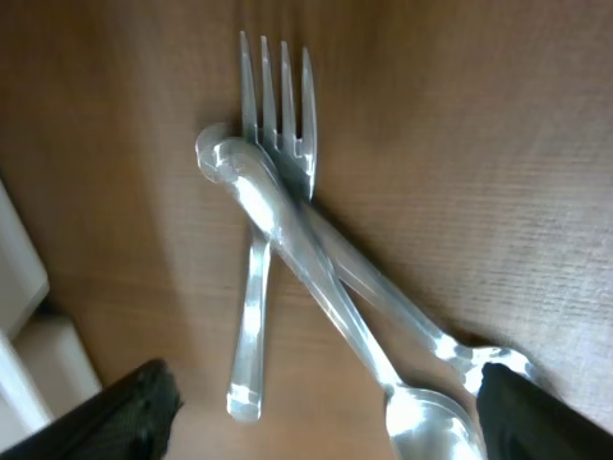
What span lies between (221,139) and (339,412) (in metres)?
0.15

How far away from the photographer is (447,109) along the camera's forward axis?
0.391ft

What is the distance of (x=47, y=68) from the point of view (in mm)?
150

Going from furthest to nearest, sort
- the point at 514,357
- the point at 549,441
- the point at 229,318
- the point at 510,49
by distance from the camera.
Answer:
the point at 229,318 → the point at 514,357 → the point at 510,49 → the point at 549,441

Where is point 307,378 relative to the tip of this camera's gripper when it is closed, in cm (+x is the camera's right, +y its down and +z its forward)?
(-0.3, 3.7, 10.6)

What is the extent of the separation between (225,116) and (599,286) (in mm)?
138

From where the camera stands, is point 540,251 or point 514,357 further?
point 514,357

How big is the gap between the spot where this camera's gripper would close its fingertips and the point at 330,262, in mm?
62

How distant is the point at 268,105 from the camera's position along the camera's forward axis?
13.4 cm

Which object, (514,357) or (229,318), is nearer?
(514,357)

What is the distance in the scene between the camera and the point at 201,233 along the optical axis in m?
0.17

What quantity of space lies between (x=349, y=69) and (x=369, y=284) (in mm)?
76

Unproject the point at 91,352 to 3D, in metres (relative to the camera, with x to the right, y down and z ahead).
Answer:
(-0.122, 0.069, 0.239)

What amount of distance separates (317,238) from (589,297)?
96 mm

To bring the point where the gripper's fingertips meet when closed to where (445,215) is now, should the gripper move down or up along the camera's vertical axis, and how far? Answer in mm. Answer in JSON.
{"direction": "up", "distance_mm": 39}

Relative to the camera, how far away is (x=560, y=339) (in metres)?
0.15

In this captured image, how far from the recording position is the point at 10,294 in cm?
18.5

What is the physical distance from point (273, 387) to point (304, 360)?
0.03 m

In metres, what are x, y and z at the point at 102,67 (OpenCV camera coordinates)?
(-0.070, -0.056, 0.144)

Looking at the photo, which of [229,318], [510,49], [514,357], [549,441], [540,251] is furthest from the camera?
[229,318]

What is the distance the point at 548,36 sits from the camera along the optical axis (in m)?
0.10

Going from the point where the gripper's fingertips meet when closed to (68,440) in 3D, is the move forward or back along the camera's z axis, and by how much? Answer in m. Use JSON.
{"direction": "back", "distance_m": 0.034}

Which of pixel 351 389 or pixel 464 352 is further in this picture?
pixel 351 389

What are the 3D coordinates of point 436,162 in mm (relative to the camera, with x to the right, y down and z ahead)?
(41, -21, 128)

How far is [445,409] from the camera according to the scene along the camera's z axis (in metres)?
0.18

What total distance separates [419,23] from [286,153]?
0.06 m

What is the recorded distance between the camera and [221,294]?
186mm
